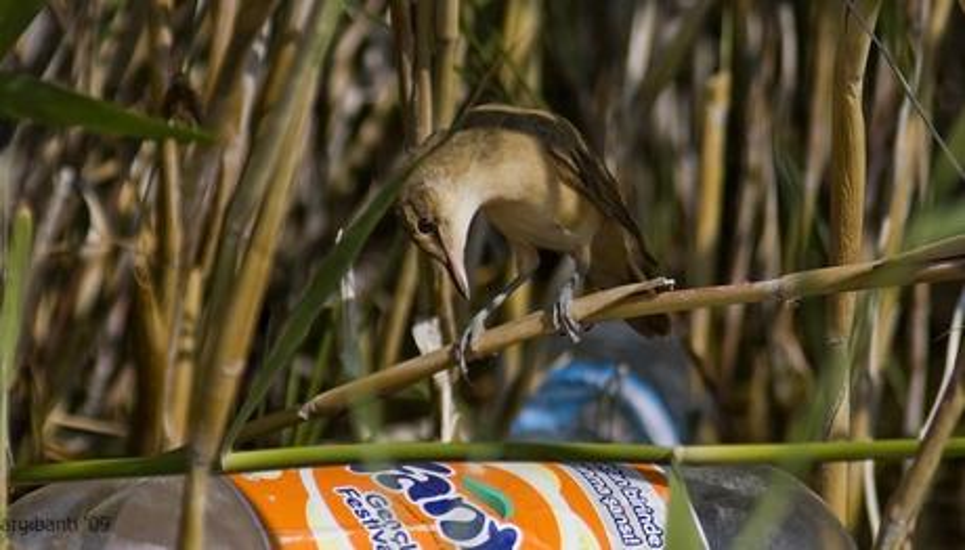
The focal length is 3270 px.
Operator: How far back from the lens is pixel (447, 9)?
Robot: Approx. 0.865 m.
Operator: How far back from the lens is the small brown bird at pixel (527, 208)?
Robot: Approx. 0.966 m.
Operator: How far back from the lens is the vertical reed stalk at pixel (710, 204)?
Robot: Approx. 1.105 m.
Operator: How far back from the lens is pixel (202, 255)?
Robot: Approx. 0.907 m.
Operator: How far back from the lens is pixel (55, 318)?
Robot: Approx. 1.034 m.
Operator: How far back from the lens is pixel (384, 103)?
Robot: Approx. 1.128 m.
